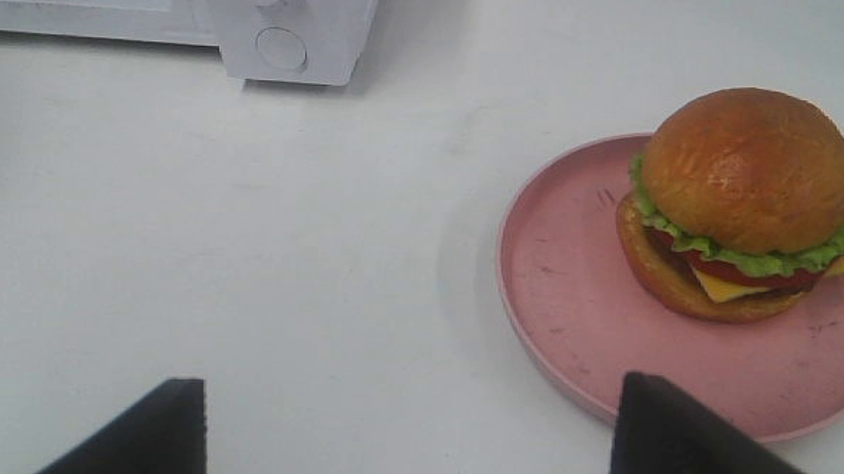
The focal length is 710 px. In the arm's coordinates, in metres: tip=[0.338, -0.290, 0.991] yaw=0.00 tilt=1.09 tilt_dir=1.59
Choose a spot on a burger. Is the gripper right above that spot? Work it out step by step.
Burger: at (745, 204)
Where the gripper would land: below the image
Gap right in the image ≈ 0.158 m
Gap up in the image ≈ 0.181 m
Image right, in the arm's axes = (cos(yaw), sin(yaw)) = (cos(0.00), sin(0.00)) = (1.000, 0.000)
Image up, in the arm's axes = (-sin(yaw), cos(yaw)) = (0.000, 1.000)
Move = gap right × image right + gap up × image up = 0.158 × (1.000, 0.000) + 0.181 × (0.000, 1.000) = (0.158, 0.181) m
Target = tip + move = (0.338, -0.290) + (0.158, 0.181) = (0.496, -0.109) m
Distance to move = √(0.158² + 0.181²) = 0.240 m
Lined up (within 0.02 m)? 0.240 ≥ 0.02, so no
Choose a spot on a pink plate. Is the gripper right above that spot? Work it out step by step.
Pink plate: at (598, 300)
Where the gripper would land: below the image
Gap right in the image ≈ 0.107 m
Gap up in the image ≈ 0.193 m
Image right, in the arm's axes = (cos(yaw), sin(yaw)) = (cos(0.00), sin(0.00)) = (1.000, 0.000)
Image up, in the arm's axes = (-sin(yaw), cos(yaw)) = (0.000, 1.000)
Move = gap right × image right + gap up × image up = 0.107 × (1.000, 0.000) + 0.193 × (0.000, 1.000) = (0.107, 0.193) m
Target = tip + move = (0.338, -0.290) + (0.107, 0.193) = (0.445, -0.097) m
Distance to move = √(0.107² + 0.193²) = 0.221 m
Lined up (within 0.02 m)? 0.221 ≥ 0.02, so no
